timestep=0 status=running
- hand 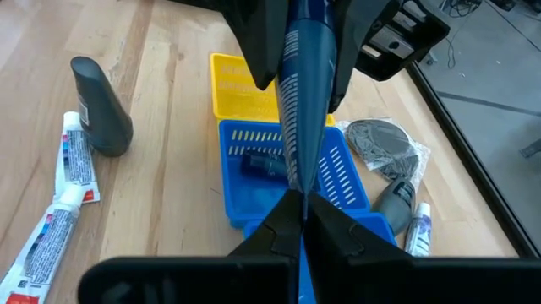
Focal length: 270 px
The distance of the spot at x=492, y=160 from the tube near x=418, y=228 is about 228 cm.
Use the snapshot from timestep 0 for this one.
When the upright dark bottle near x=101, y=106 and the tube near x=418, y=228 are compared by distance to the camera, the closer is the upright dark bottle.
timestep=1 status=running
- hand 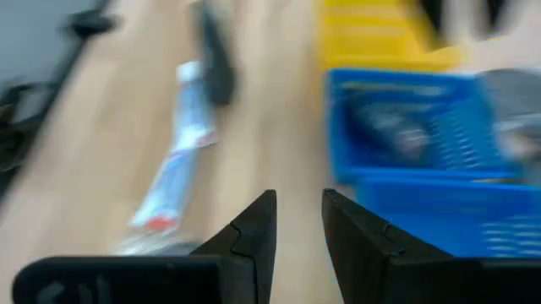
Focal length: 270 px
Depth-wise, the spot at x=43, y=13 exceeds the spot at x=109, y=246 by 12 cm.
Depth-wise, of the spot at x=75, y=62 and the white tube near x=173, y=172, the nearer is the white tube near x=173, y=172.
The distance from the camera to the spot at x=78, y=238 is 23 cm.
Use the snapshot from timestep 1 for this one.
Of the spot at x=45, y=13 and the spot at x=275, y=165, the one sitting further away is the spot at x=45, y=13.
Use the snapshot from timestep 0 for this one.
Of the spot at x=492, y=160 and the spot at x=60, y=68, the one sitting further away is the spot at x=492, y=160.
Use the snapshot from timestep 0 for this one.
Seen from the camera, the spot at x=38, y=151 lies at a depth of 27 cm.
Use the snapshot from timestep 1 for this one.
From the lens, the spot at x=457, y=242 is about 25 cm away.
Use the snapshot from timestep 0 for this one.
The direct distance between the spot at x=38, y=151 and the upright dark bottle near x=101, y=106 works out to 11 cm.
